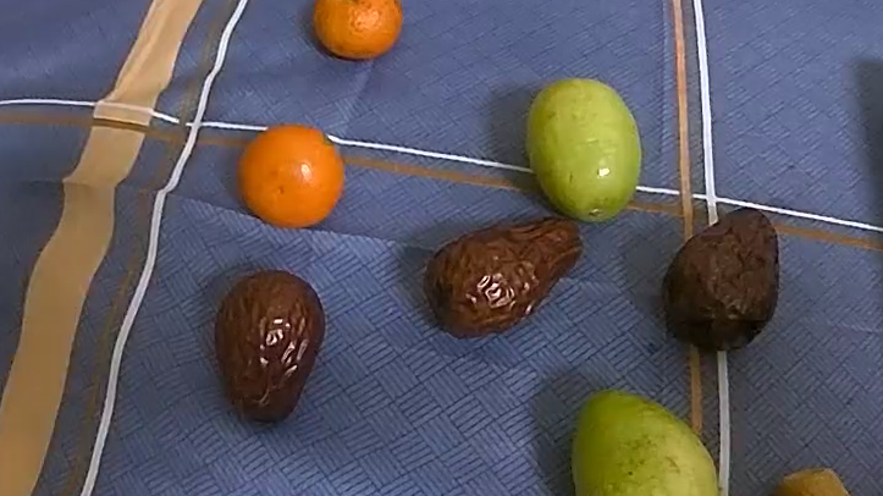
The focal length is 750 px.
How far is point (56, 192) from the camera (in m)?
0.28
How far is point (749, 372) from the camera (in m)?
0.22
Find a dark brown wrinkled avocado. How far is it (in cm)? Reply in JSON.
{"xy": [491, 279], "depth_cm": 21.7}
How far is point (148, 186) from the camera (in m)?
0.28
